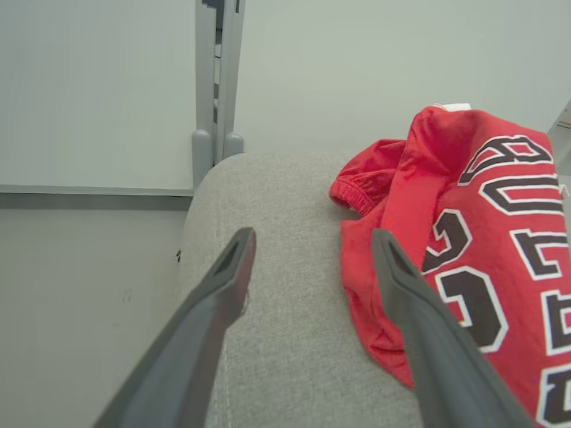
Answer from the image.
Given the seat at column 292, row 333 and pixel column 432, row 380, return the one closer to the camera. Answer in a sentence.
Answer: It's pixel column 432, row 380.
Given pixel column 11, row 266 and the jersey at column 458, row 238, return the one closer to the camera. Answer in a sentence.
Answer: It's the jersey at column 458, row 238.
Given pixel column 121, row 287 and pixel column 373, row 389, return the one closer to the camera. Answer in a sentence.
Answer: It's pixel column 373, row 389.
Let me know the depth of pixel column 136, row 148. Answer in meters. Answer in a sentence.
Answer: The depth is 0.641 m.
Depth reading at pixel column 38, row 142 in meters? Answer in a sentence.
Answer: That's 0.591 m.
is pixel column 414, row 94 further away than 0.3 m from cam
Answer: yes
What distance separates the seat at column 292, row 333 from the jersey at column 458, row 238 in meters? Tell me briefly.
Answer: Around 0.117 m, point to point.
Roughly how far is pixel column 38, row 142 from pixel column 432, row 380 in the actual scene in meters? Tell me briefly.
Answer: roughly 0.765 m
